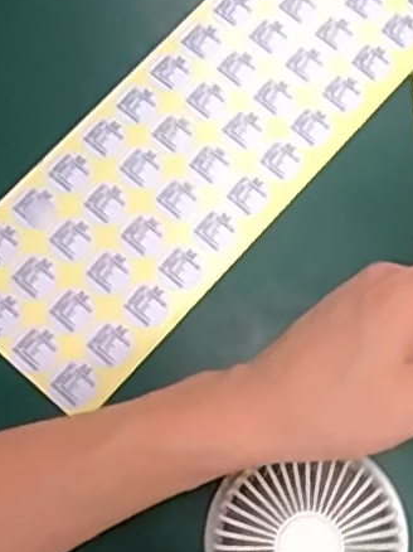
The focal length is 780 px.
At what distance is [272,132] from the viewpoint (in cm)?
40.6

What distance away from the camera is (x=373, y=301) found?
1.033 feet

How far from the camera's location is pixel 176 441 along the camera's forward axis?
0.309 meters

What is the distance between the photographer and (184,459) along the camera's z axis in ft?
1.015

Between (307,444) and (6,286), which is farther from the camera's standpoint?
(6,286)

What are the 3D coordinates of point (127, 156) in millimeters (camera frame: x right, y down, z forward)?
(-40, -62, 410)

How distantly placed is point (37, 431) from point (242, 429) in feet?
0.310

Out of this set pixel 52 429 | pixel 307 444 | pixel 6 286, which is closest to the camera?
pixel 307 444

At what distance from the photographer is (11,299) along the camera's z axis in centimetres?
39.4

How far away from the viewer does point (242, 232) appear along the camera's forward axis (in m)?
0.396

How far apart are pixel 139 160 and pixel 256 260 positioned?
0.265 ft

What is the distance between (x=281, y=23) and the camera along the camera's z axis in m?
0.424

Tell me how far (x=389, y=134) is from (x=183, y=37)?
125 millimetres

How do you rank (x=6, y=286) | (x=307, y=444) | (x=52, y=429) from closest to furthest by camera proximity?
(x=307, y=444), (x=52, y=429), (x=6, y=286)

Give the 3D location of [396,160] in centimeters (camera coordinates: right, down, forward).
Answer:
(9.9, -6.0, 39.6)

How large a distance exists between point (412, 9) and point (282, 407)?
0.811ft

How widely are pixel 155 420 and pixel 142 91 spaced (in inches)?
7.42

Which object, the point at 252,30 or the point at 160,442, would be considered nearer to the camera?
the point at 160,442

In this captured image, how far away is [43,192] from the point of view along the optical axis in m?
0.406

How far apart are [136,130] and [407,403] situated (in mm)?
203

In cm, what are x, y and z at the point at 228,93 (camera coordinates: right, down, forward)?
(1.2, -9.7, 41.4)

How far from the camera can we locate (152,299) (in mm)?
390
